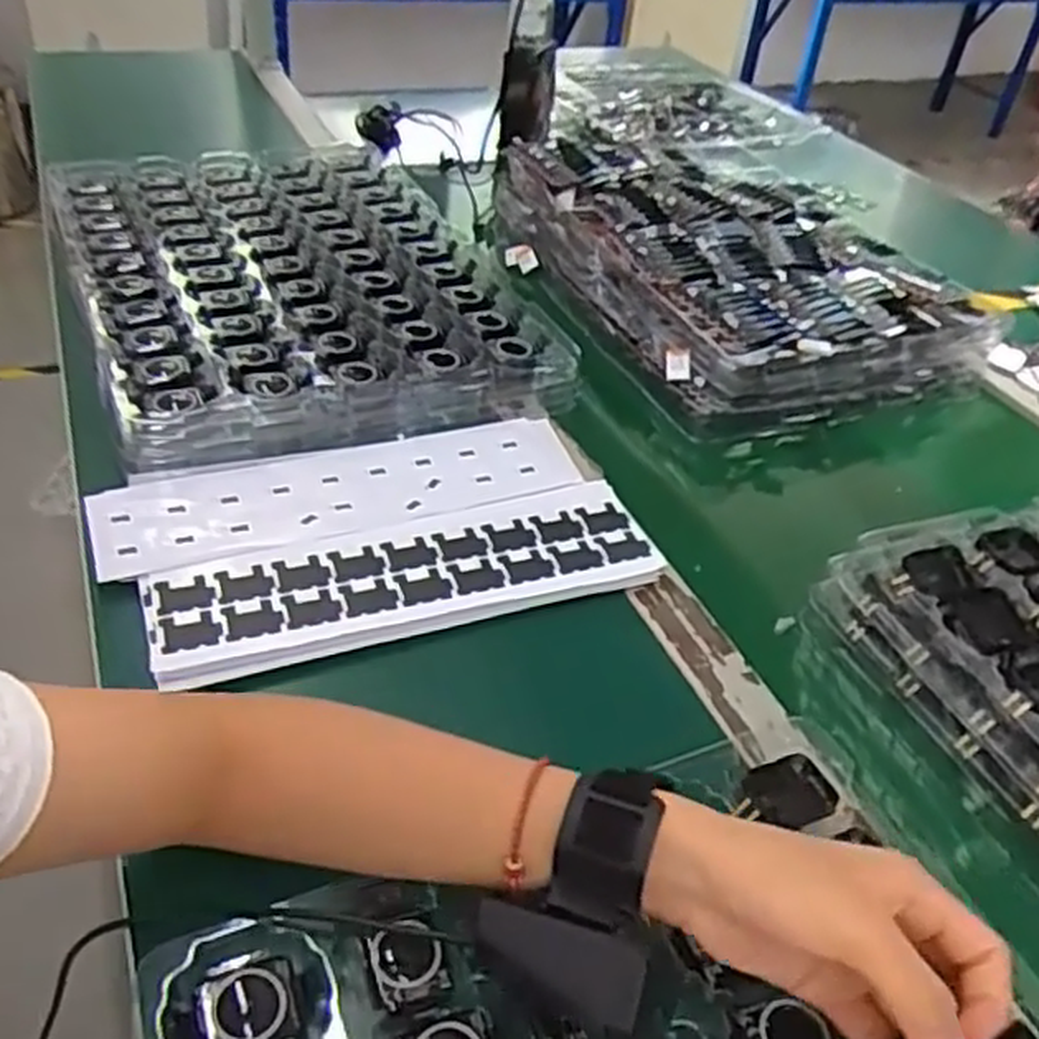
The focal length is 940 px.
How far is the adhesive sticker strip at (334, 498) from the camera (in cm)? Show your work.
Opposite edges: (91, 539), (561, 444)
True size ≈ 31.8 cm
Apparent size = √((561 - 91)² + (539 - 444)²) = 480 px
Depth = focal length × true size / apparent size = 940 × 31.8 / 480 = 62.3 cm
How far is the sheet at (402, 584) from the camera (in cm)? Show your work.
Opposite edges: (147, 640), (638, 522)
True size ≈ 30.4 cm
Apparent size = √((638 - 147)² + (640 - 522)²) = 505 px
Depth = focal length × true size / apparent size = 940 × 30.4 / 505 = 56.6 cm
